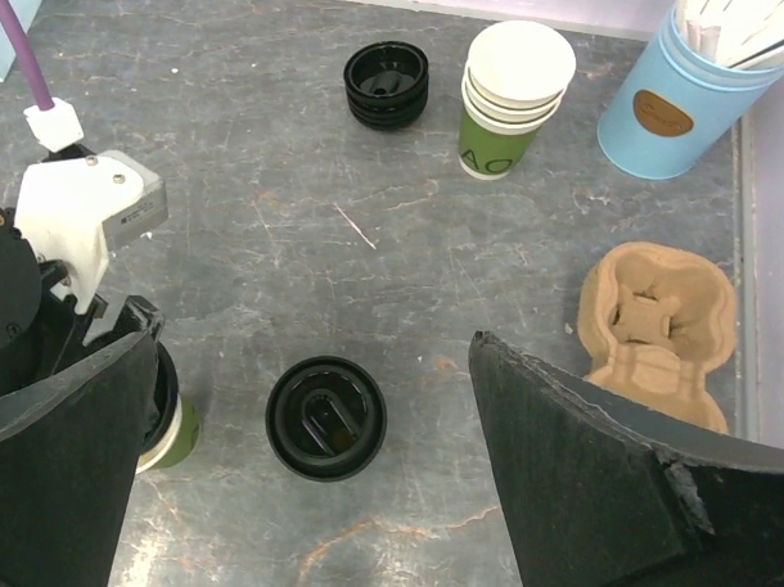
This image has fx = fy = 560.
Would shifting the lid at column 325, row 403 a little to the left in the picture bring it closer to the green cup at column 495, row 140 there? No.
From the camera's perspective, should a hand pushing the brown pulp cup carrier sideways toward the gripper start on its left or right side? Right.
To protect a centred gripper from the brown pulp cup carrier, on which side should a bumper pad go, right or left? Right.
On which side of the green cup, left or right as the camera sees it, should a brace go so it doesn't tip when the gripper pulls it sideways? Left.
